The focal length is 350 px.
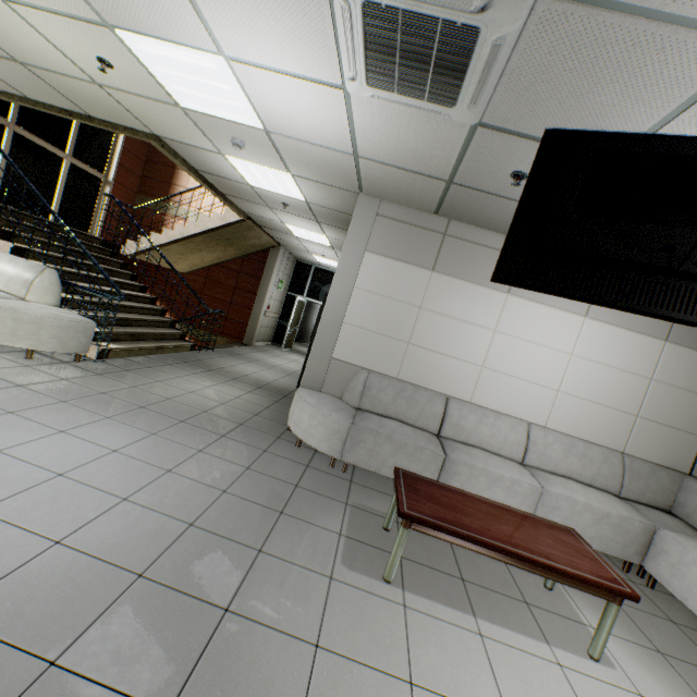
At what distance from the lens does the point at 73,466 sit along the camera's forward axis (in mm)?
2566

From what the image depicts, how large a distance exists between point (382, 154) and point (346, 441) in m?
3.00

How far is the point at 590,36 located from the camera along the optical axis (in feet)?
5.53

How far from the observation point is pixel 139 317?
6.59 meters

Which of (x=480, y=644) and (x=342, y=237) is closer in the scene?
(x=480, y=644)

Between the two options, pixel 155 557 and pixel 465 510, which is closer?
pixel 155 557

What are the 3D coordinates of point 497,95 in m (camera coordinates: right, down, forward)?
(0.95, -1.62, 2.23)

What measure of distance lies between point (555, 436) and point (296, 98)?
4.64 meters

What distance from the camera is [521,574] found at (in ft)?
9.92

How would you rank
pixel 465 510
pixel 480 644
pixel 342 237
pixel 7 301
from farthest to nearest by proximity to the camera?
pixel 342 237 > pixel 7 301 > pixel 465 510 > pixel 480 644

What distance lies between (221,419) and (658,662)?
4.41m

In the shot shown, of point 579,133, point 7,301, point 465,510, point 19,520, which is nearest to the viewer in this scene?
point 579,133

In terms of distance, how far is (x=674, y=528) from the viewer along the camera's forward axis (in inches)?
145

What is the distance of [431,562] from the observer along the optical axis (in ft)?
9.15

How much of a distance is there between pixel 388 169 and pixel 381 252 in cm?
112

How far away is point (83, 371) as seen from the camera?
4453 mm

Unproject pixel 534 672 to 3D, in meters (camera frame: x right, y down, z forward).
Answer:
(1.09, 1.90, 2.04)

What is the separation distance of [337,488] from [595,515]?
272cm

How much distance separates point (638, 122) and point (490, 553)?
2856 mm

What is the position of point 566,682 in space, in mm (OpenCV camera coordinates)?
(1284, 1962, 2049)

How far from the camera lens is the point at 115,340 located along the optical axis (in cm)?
574

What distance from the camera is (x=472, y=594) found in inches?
101

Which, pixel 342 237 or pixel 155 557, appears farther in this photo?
pixel 342 237
